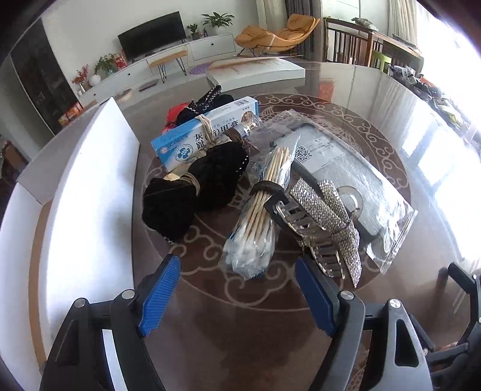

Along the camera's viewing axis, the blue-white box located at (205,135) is 205 millimeters out.
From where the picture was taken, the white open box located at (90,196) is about 124 millimeters away.
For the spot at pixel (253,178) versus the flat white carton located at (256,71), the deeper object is the flat white carton located at (256,71).
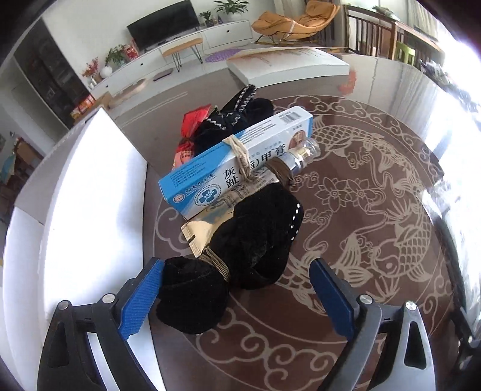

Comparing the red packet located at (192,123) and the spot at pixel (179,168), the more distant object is the red packet located at (192,123).
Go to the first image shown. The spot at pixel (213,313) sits 134 millimeters from the camera.
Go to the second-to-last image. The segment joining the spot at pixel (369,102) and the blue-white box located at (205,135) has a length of 349 millimeters.
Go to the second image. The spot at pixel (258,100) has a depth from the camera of 168 millimeters.
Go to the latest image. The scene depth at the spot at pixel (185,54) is 1684 millimeters.
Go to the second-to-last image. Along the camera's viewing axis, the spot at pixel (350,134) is 215 millimeters out.
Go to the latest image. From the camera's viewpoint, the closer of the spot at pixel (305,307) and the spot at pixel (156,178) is the spot at pixel (305,307).
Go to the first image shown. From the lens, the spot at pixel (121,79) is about 1724 millimeters away.
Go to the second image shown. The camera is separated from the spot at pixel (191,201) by 142 millimeters.
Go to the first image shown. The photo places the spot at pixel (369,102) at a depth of 264 millimeters.
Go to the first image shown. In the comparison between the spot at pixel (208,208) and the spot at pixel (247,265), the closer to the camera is the spot at pixel (247,265).
